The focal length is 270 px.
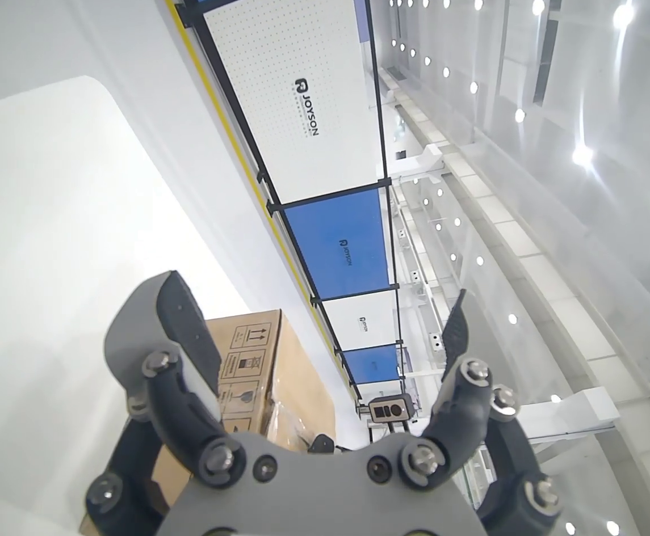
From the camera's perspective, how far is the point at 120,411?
0.275 meters

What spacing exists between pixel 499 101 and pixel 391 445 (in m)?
7.247

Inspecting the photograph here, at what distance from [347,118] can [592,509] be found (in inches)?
274.84

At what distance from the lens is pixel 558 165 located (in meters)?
4.498

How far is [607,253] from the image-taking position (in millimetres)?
3879

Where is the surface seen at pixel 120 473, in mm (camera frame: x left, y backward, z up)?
(52, -63, -52)

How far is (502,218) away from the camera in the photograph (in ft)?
18.590

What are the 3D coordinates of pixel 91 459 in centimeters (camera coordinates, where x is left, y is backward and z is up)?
(22.5, -23.5, -18.4)

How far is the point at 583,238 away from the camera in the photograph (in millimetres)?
4259

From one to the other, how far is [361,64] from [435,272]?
6.186 metres

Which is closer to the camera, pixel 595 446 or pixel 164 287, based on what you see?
pixel 164 287

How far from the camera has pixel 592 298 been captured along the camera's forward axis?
13.805 feet

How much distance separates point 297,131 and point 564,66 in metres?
4.679

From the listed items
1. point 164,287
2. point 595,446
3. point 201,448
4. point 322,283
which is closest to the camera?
point 201,448

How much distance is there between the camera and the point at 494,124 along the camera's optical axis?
5.777m

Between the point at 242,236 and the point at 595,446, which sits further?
the point at 595,446

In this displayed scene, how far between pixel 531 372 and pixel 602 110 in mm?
4577

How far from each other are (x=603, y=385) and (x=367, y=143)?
489.1 cm

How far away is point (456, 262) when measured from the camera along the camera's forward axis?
7281 mm

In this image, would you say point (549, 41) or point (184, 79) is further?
point (549, 41)

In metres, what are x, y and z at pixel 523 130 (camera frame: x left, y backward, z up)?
(-3.749, -5.058, 2.625)

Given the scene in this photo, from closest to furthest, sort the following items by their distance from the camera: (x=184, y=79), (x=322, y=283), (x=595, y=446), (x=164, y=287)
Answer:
(x=164, y=287) < (x=184, y=79) < (x=322, y=283) < (x=595, y=446)

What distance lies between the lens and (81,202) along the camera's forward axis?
0.918 ft
